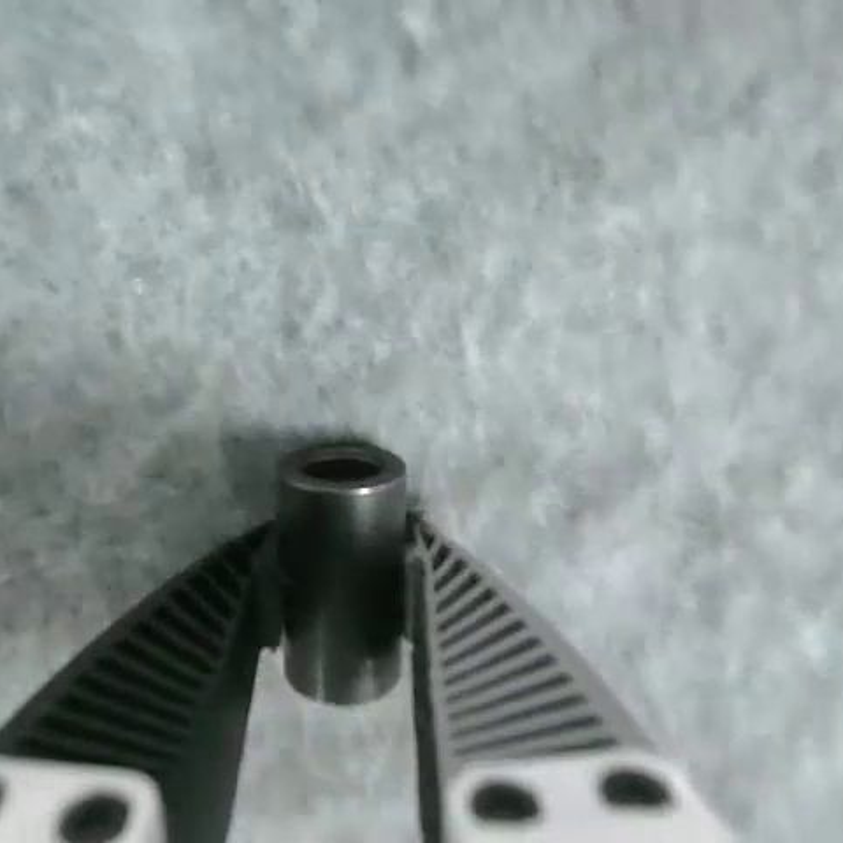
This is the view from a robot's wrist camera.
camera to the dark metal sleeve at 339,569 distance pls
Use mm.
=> 106 millimeters.
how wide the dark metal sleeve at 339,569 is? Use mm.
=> 18 millimeters.
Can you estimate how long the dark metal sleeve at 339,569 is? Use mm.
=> 38 millimeters.
